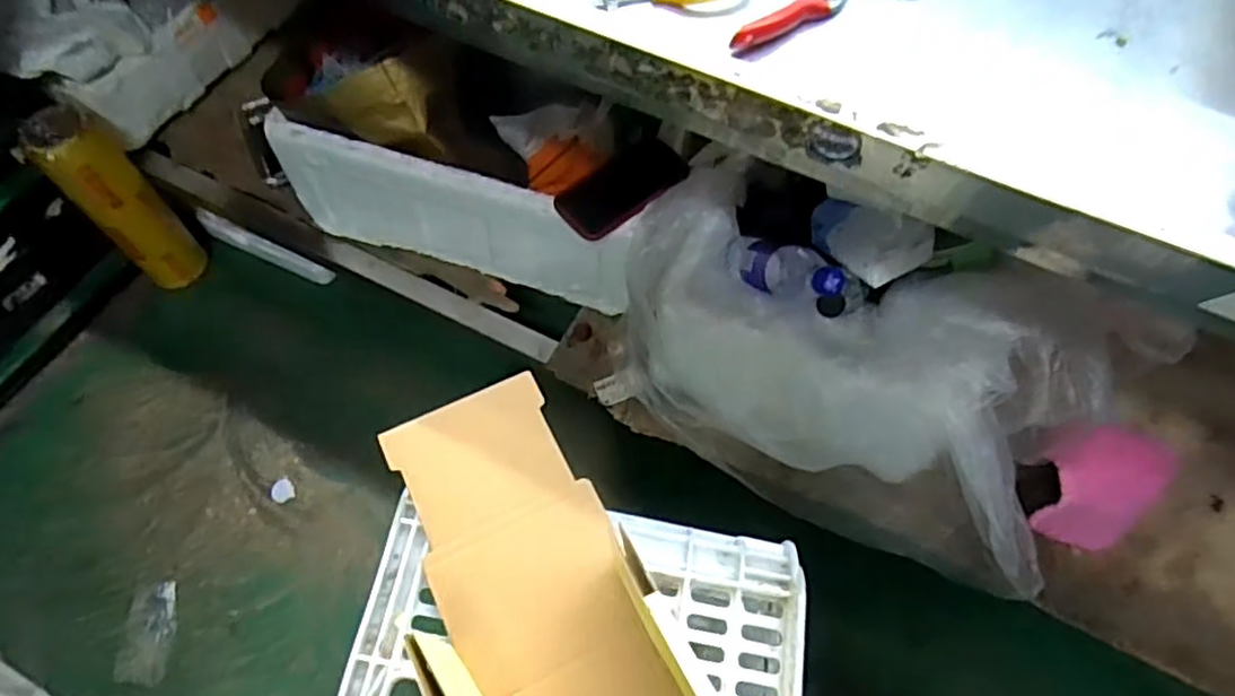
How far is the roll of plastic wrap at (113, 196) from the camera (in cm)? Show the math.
Opposite edges: (35, 113), (202, 273)
Real size across the view: about 39.1 cm
Size in pixels = sqrt((202 - 35)^2 + (273 - 113)^2) = 231 px
Focal length: about 710 px
Distance = focal length * real size / size in pixels = 710 * 39.1 / 231 = 120.2 cm
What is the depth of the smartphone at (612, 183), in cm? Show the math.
Opposite edges: (568, 224), (674, 150)
Real size across the view: about 16.7 cm
Size in pixels = sqrt((674 - 568)^2 + (224 - 150)^2) = 129 px
Distance = focal length * real size / size in pixels = 710 * 16.7 / 129 = 91.9 cm
